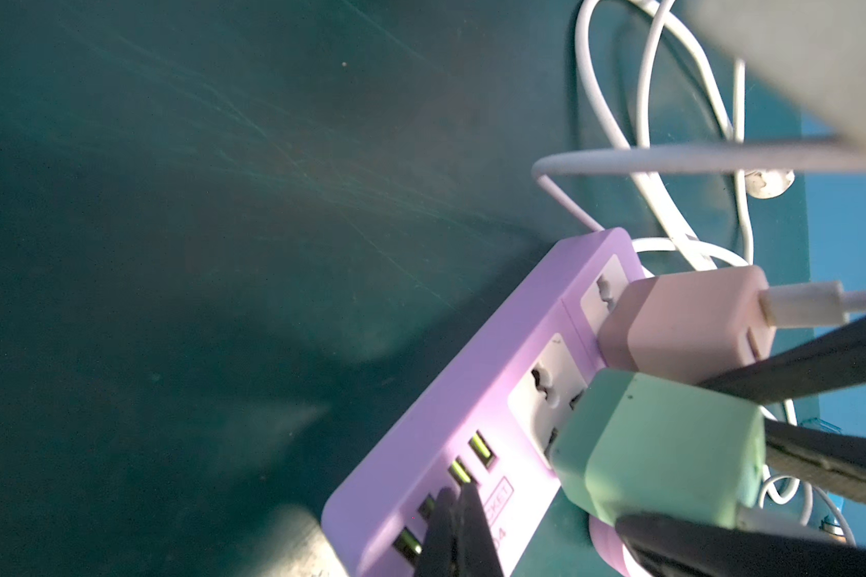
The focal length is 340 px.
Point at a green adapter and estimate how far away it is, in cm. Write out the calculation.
Pixel: (656, 445)
Endpoints: (644, 512), (675, 382)
Apparent span = √((675 - 644)² + (512 - 382)²) = 134 px
Physical span ≈ 3.7 cm
Distance = focal length × physical span / apparent span = 340 × 3.7 / 134 = 9.4 cm
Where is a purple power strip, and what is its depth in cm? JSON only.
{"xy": [461, 404], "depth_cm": 10.6}
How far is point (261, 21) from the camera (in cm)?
10.1
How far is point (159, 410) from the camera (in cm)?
8.5
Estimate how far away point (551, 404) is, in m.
0.121
